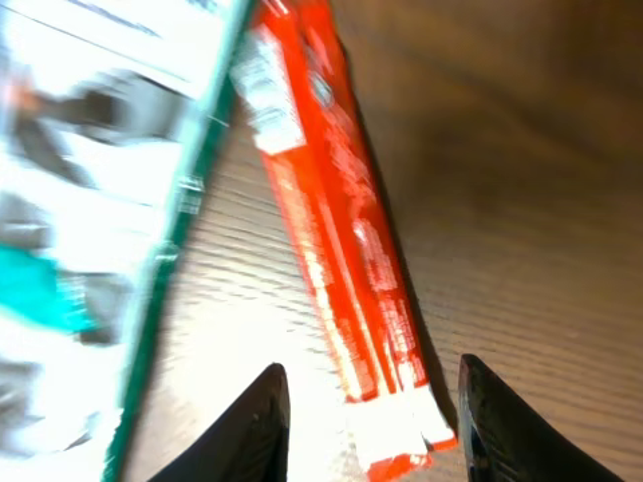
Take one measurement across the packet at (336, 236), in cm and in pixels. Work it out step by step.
Real size ~ 2.8 cm
Edges: (296, 249), (387, 222)
Size in the image = sqrt((387 - 296)**2 + (249 - 222)**2) = 95 px
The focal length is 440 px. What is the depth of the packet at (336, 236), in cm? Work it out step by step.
Depth = focal length * real size / size in the image = 440 * 2.8 / 95 = 13.0 cm
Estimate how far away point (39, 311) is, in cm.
13.1
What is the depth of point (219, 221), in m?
0.140
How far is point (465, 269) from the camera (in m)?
0.139
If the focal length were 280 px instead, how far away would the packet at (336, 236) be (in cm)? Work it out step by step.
Depth = focal length * real size / size in the image = 280 * 2.8 / 95 = 8.3 cm
